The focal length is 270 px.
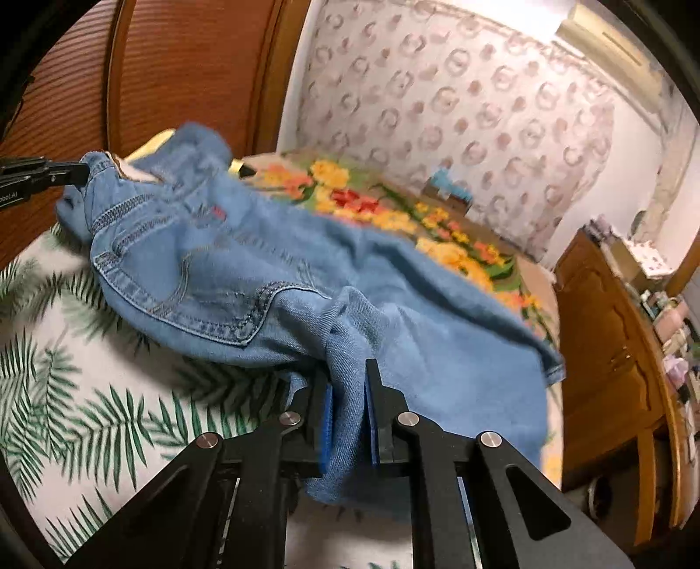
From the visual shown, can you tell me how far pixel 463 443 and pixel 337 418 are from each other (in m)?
0.042

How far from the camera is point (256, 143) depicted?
1.114 m

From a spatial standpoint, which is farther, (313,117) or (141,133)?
(313,117)

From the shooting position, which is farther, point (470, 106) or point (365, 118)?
point (365, 118)

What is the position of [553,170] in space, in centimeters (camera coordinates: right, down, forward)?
(146.6, -92.1, 128.4)

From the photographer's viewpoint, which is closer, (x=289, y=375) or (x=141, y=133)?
(x=289, y=375)

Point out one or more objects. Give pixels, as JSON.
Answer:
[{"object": "palm-leaf sheet", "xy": [88, 394]}]

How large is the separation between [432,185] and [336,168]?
82.4 centimetres

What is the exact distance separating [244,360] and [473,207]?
2.037 metres

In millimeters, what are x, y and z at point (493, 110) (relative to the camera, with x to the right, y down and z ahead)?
(1017, -1294, 1266)

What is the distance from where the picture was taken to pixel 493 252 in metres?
1.054

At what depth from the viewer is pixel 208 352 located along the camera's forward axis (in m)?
0.111

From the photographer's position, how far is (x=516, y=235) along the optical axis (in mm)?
1676

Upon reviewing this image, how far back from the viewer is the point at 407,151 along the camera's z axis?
5.574 ft

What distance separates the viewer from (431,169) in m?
1.713

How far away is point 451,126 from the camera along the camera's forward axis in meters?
1.466

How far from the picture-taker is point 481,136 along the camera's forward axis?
1421 millimetres

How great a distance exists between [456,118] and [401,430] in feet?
6.636
